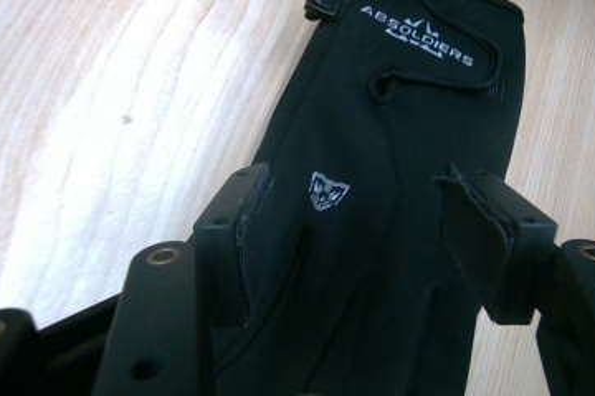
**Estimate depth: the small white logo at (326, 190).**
about 133 mm

